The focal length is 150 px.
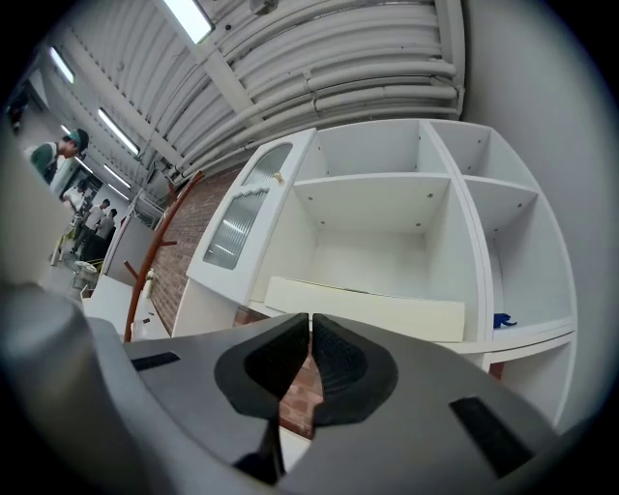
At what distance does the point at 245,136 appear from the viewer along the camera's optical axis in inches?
44.67

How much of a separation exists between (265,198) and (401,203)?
1.168 feet

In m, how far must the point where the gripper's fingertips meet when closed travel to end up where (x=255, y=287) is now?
0.21

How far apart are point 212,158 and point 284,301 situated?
6.664ft

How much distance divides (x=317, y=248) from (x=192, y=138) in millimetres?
2619

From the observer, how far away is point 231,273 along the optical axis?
299 millimetres

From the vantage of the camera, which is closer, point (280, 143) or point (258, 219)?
point (258, 219)

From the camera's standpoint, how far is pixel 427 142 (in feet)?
1.07

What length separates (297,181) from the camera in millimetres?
397

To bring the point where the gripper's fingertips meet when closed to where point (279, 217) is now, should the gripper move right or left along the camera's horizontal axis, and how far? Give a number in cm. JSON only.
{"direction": "left", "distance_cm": 7.0}

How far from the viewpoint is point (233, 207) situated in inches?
17.30

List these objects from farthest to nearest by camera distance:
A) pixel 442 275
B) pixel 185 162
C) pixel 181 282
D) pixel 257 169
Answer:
1. pixel 185 162
2. pixel 181 282
3. pixel 257 169
4. pixel 442 275

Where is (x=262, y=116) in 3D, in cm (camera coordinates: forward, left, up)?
(126.8, 53.6, 140.6)

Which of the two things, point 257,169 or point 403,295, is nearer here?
point 403,295

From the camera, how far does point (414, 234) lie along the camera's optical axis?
0.43 m

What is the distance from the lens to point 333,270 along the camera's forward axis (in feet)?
1.59

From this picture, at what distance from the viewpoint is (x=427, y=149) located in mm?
327

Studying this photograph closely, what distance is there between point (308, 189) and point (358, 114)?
96.2 cm

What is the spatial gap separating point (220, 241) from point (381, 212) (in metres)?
0.47

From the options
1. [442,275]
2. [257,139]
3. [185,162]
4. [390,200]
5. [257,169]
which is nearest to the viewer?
[442,275]

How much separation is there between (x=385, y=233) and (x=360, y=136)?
372mm

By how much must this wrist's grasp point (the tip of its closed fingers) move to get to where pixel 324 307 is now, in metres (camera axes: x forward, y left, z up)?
(0.102, -0.027, -0.042)

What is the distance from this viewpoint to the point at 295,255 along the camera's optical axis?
418 millimetres

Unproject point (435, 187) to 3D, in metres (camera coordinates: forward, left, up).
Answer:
(0.256, -0.276, 0.127)

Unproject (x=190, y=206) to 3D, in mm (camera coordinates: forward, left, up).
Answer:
(1605, 1622, 507)

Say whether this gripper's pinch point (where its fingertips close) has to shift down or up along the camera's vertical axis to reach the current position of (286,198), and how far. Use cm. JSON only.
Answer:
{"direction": "up", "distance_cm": 17.0}

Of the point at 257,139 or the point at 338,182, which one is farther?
the point at 257,139
